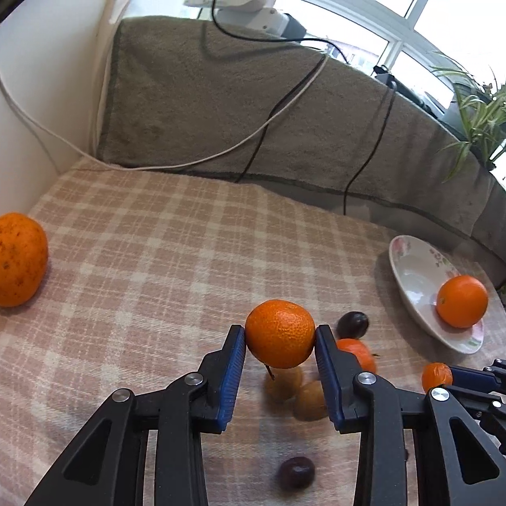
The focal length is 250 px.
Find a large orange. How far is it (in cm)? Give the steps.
Position in the image: (279, 328)
Edges: (245, 334), (314, 334)
Size in pixels = 314 − 245 = 69 px
True size ≈ 3.3 cm
Depth = focal length × true size ÷ size in pixels = 250 × 3.3 ÷ 69 = 12.0 cm
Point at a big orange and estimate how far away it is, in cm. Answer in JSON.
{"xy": [463, 297], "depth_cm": 22.6}
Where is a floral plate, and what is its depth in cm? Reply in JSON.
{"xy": [420, 268], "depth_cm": 30.8}
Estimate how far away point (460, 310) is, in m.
0.227
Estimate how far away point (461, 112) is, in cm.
18.8
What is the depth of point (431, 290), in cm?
29.2
